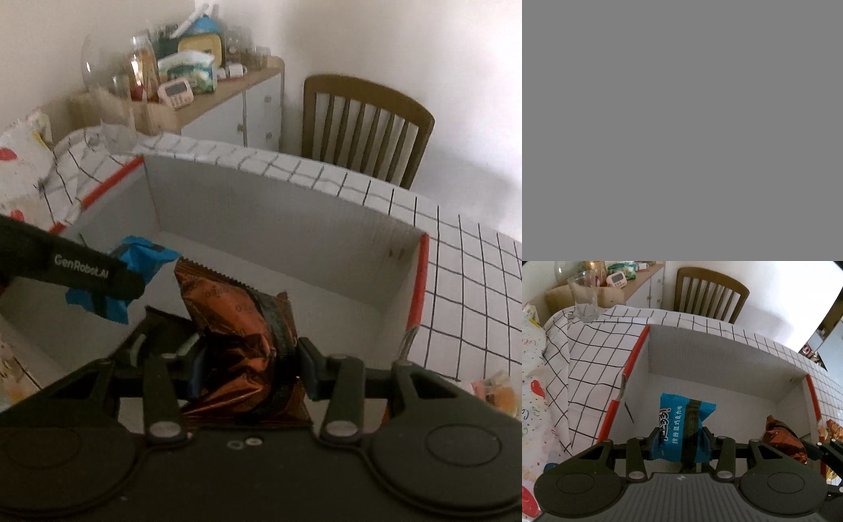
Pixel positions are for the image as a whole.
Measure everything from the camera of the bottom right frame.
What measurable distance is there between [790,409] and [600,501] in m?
0.290

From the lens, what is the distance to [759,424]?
0.782 feet

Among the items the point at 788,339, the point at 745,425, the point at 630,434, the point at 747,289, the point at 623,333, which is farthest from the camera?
the point at 788,339

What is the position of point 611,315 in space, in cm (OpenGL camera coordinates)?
(-18.4, 21.1, -32.7)

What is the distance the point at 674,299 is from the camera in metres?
0.848

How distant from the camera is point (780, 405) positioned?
0.253m

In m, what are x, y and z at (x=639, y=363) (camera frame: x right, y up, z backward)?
(-0.048, 0.036, -0.166)

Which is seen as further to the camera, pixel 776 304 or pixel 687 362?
pixel 776 304

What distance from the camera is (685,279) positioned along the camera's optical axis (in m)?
0.714

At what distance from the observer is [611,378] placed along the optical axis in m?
0.243

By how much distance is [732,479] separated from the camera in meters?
0.055

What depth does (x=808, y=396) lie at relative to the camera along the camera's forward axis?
6.93 inches

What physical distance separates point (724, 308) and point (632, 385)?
34.92 inches

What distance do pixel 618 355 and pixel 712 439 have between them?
0.247 m

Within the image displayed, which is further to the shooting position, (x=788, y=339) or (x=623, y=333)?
(x=788, y=339)

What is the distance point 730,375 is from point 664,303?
2.936ft

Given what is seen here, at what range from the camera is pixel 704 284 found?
2.392ft
